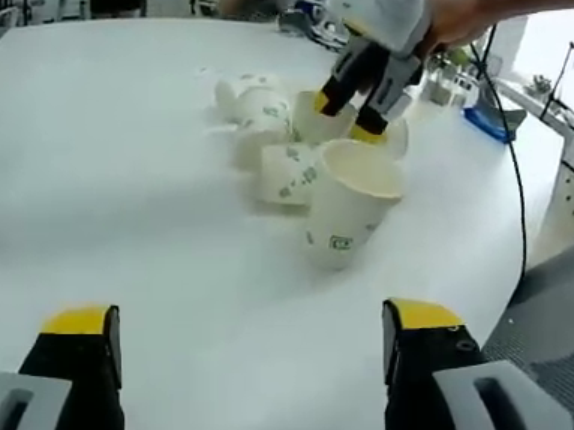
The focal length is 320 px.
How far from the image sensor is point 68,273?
0.194 meters

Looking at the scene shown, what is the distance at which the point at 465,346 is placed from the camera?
8.0 centimetres

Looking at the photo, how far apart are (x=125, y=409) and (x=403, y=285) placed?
9.41 inches

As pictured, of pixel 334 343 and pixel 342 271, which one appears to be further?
pixel 342 271

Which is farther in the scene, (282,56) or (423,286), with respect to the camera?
(282,56)

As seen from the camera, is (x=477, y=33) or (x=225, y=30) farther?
(x=225, y=30)

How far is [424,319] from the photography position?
9.9cm

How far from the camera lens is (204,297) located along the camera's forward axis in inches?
8.65

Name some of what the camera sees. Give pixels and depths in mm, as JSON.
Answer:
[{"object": "white table", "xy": [90, 176], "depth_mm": 274}]

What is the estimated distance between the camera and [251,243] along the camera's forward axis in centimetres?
27.0

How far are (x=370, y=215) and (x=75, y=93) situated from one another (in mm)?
457

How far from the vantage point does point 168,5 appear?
2.163 m

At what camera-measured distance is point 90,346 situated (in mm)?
77

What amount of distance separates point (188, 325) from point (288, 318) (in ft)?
0.232

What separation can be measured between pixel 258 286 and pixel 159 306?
0.075 m

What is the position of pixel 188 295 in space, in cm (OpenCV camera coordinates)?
(-6.9, 6.0, 21.6)

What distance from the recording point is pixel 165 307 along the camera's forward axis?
0.670 feet

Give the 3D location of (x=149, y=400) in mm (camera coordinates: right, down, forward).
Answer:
(-76, 115, 154)
